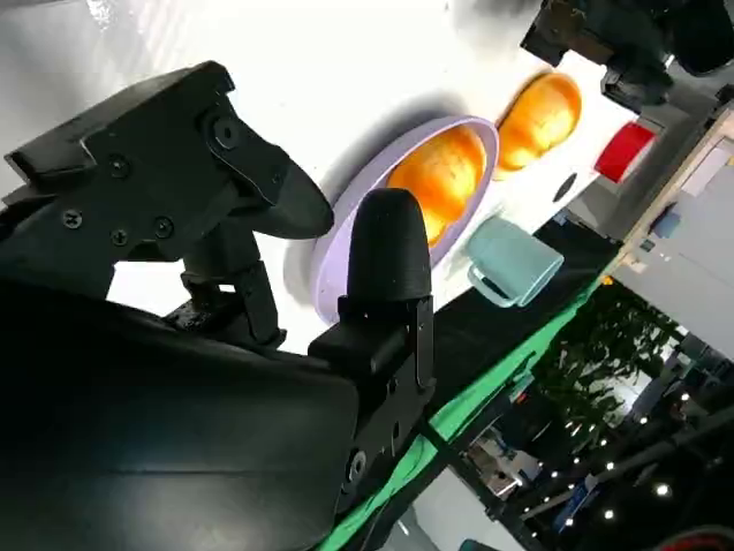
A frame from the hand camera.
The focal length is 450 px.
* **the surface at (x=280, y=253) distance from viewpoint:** 290 millimeters
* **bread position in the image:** (x=542, y=119)
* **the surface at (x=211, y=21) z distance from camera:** 168 millimeters
